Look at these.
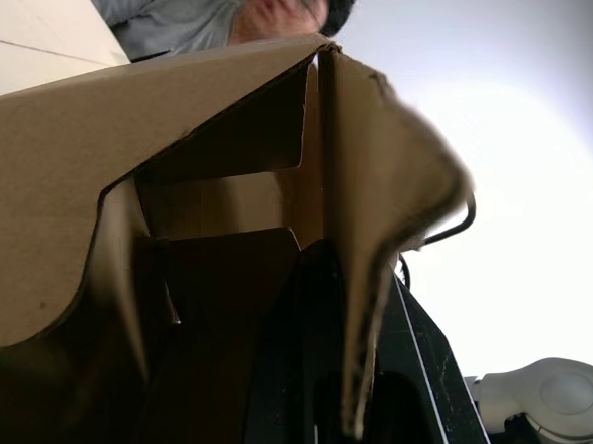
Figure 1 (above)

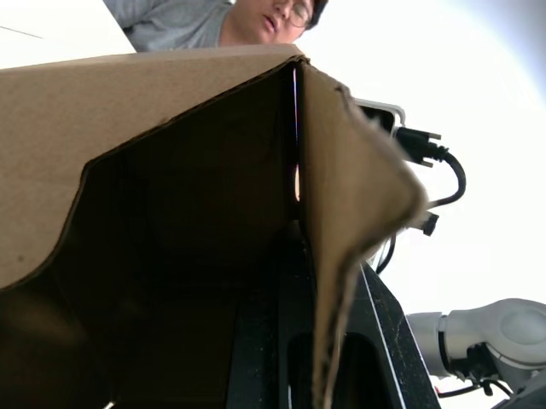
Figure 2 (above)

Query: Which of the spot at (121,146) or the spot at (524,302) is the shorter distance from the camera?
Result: It's the spot at (121,146).
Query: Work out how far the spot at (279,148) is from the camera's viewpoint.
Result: Its depth is about 99 mm.
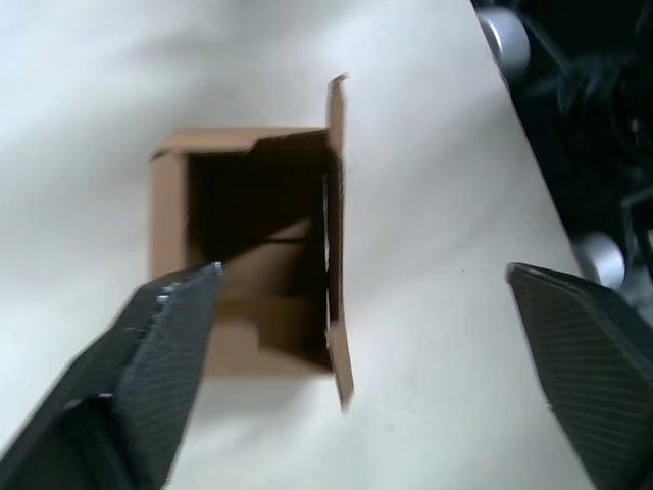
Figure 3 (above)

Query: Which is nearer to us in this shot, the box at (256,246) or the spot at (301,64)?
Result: The box at (256,246), by the look of it.
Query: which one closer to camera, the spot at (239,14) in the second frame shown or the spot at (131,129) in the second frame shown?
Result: The spot at (131,129) in the second frame shown sits closer.
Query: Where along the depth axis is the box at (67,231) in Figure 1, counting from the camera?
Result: The camera is 56 mm from the box at (67,231) in Figure 1.
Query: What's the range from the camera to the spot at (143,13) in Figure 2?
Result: It's about 839 mm away.
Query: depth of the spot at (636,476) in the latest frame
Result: 63 mm or so.
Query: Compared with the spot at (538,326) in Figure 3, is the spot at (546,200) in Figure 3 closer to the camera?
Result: No.
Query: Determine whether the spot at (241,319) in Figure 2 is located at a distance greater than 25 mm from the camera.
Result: Yes.
